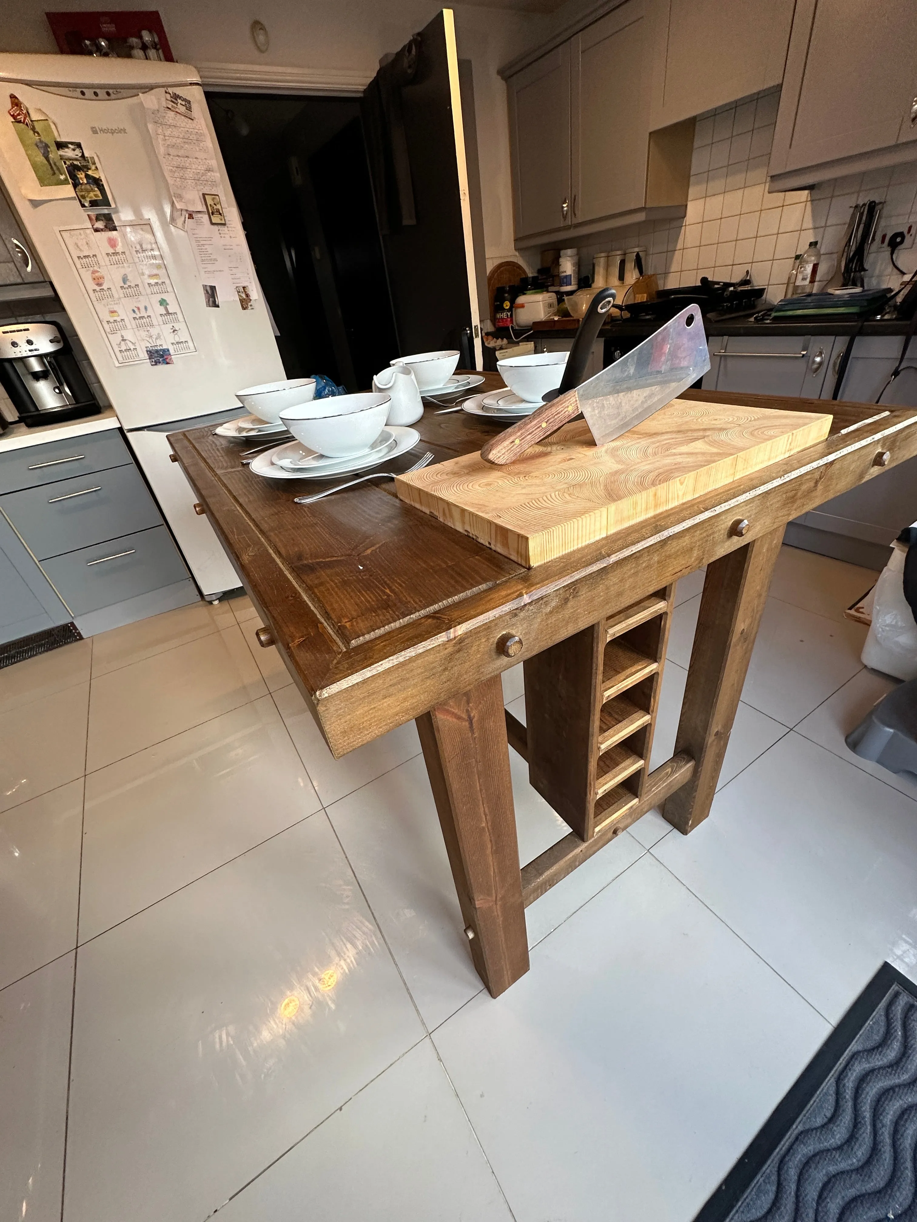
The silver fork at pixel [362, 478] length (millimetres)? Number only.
206

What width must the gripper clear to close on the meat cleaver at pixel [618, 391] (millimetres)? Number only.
78

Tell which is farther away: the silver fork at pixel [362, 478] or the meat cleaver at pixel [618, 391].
silver fork

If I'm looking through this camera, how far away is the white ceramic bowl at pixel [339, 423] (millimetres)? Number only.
785

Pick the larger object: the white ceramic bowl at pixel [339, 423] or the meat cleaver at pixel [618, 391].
meat cleaver

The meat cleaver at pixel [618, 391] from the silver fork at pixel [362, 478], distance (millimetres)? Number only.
364

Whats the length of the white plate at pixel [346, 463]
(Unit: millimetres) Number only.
248

